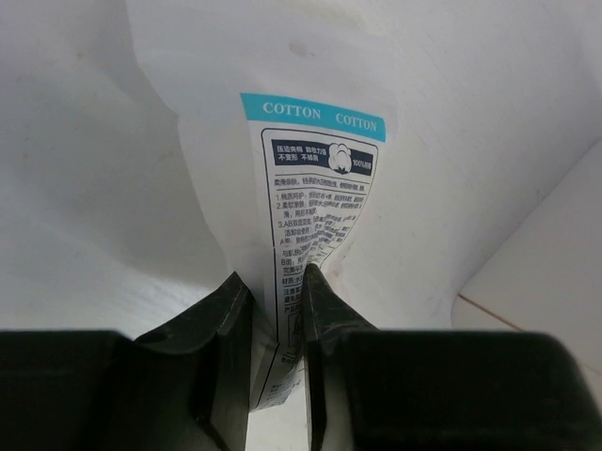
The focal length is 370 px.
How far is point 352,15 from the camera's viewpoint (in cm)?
17.6

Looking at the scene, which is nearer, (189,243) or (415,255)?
(189,243)

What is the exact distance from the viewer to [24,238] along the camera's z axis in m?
0.152

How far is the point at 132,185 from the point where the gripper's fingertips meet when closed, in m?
0.076

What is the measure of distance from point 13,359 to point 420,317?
0.256 metres

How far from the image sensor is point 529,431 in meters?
0.029

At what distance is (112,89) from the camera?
14.8 centimetres

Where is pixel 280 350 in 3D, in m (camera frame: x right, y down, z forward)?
(-0.005, 0.043, 0.130)

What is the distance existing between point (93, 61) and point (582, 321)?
0.274m

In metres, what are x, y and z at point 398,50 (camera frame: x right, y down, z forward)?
(0.054, -0.093, 0.191)

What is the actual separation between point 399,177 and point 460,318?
119mm

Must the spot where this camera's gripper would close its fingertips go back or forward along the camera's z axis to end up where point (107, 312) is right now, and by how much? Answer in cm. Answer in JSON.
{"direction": "forward", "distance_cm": 2.6}

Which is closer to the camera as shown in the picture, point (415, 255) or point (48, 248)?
point (48, 248)

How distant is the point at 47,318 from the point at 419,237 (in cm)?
20.6

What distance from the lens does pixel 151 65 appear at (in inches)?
5.99

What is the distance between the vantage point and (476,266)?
0.870 ft

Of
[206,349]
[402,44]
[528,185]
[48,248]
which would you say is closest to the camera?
[206,349]

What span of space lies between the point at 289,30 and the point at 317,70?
2.2cm

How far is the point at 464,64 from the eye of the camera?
0.209 metres

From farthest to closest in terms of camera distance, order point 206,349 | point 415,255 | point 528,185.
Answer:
point 528,185, point 415,255, point 206,349

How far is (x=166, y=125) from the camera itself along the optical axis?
16.0cm

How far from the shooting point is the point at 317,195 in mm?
137

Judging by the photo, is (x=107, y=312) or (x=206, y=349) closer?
(x=206, y=349)

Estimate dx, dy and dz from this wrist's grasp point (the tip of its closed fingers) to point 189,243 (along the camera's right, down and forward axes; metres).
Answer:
(-0.046, -0.010, 0.031)

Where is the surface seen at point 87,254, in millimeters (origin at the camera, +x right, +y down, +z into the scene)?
(-92, 11, 164)

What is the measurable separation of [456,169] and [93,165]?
0.201 m

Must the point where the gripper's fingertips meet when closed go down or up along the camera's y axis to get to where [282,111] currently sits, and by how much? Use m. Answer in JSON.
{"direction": "up", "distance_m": 0.059}
